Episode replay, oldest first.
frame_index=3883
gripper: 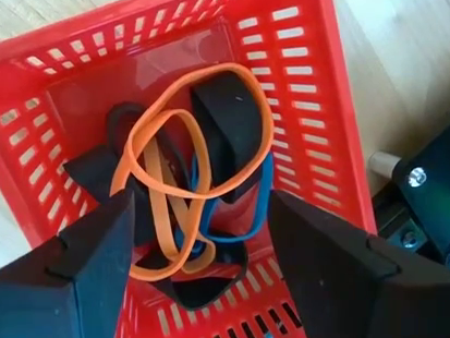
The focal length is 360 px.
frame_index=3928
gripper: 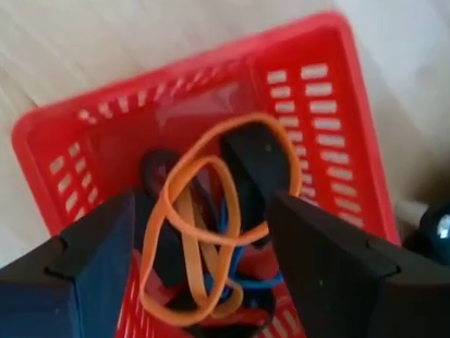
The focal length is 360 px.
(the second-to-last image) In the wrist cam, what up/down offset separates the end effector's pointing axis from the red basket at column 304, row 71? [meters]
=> 0.036 meters up
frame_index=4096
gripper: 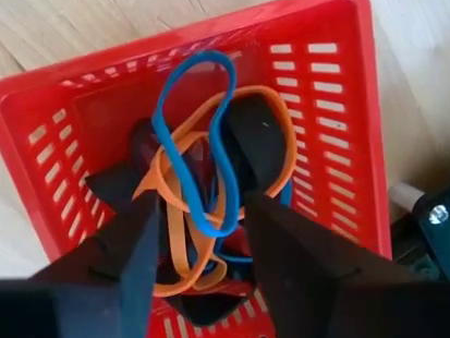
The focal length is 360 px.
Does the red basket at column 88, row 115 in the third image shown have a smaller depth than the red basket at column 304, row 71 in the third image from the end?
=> no
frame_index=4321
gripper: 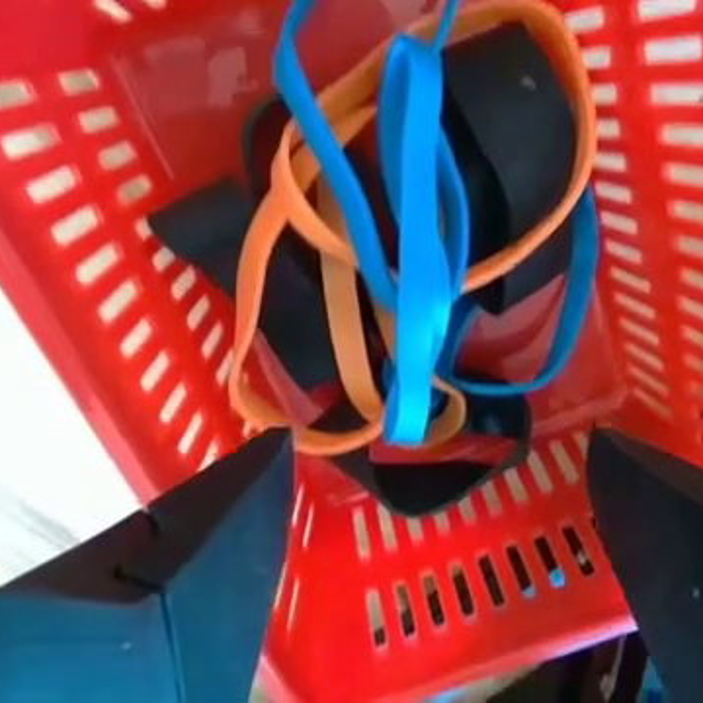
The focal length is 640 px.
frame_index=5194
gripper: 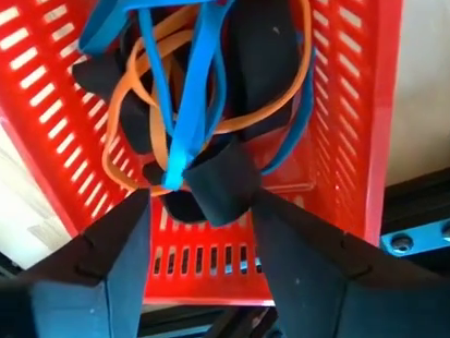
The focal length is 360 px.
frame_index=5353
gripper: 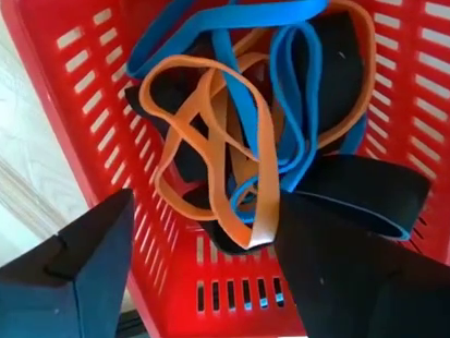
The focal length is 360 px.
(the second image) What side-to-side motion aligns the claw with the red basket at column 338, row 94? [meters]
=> 0.048 meters right
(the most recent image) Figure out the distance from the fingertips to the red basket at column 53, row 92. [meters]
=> 0.055 meters
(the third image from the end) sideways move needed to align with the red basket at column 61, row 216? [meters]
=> 0.062 meters left
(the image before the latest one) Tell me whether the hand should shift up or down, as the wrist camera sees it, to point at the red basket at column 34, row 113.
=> up
